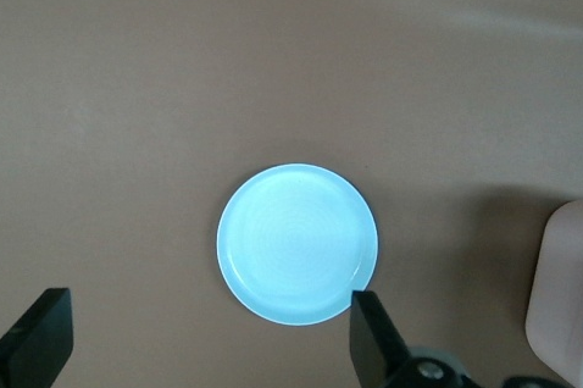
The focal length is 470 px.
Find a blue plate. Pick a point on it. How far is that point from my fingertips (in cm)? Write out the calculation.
Where the fingertips would meet: at (210, 317), depth: about 16.4 cm
Blue plate: at (298, 233), depth: about 56.0 cm
Ahead = object depth - fingertip depth = 56.0 - 16.4 = 39.6 cm
Right of the fingertips: about 7.9 cm
Down from the fingertips: about 5.1 cm
Total distance = sqrt(ahead^2 + right^2 + down^2) = sqrt(39.6^2 + 7.9^2 + 5.1^2) = 40.7 cm
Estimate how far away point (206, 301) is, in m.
0.562
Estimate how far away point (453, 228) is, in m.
0.562
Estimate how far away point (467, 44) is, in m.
0.573
